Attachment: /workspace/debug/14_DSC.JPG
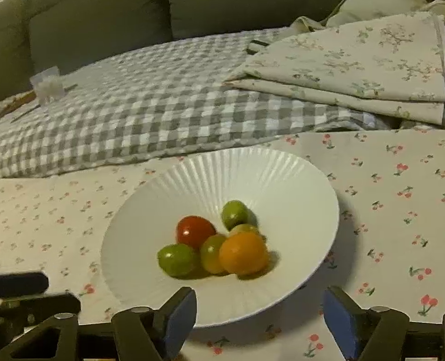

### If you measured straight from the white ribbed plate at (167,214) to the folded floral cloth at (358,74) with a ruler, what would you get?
Around 12.5 inches.

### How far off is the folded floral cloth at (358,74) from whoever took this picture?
Around 17.5 inches.

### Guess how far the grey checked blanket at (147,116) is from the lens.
Around 19.9 inches.

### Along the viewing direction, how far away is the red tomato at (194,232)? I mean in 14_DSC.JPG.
Around 11.9 inches.

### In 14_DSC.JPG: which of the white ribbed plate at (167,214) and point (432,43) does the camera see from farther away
Point (432,43).

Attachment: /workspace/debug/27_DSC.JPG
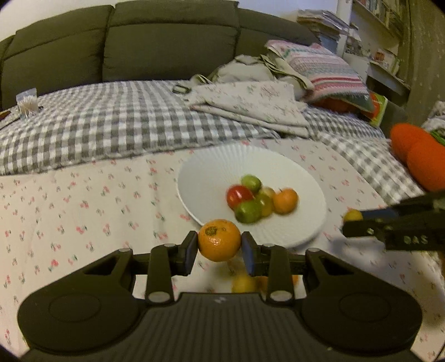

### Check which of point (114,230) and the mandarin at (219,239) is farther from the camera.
Point (114,230).

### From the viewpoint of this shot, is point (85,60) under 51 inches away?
Yep.

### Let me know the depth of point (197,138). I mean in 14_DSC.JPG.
Around 18.1 inches.

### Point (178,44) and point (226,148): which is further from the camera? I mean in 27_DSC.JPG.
Point (178,44).

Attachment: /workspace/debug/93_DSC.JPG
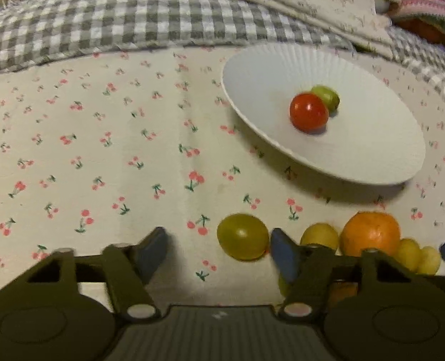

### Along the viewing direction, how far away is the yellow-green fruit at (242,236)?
Around 6.1 inches.

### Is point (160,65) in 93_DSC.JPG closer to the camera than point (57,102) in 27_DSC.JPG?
Yep.

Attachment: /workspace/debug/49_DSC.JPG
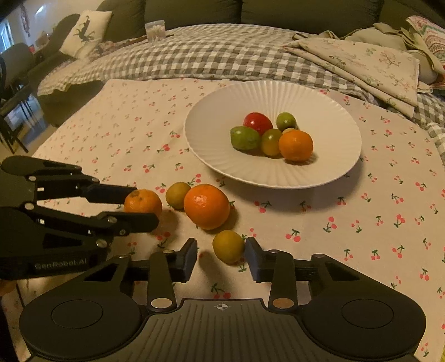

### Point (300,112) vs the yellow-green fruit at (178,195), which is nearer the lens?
The yellow-green fruit at (178,195).

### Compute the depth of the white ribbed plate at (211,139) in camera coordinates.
Around 9.2 inches.

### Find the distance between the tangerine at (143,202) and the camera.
Around 6.8 inches.

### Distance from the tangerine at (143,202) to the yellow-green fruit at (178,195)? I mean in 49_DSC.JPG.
Around 1.5 inches.

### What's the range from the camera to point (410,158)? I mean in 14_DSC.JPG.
Around 12.8 inches.

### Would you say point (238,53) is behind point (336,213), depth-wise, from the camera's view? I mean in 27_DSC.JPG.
Yep.

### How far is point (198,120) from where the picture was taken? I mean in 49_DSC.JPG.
Around 9.7 inches.

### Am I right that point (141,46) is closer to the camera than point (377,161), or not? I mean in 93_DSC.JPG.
Nope.

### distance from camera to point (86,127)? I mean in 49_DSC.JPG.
Around 14.2 inches.

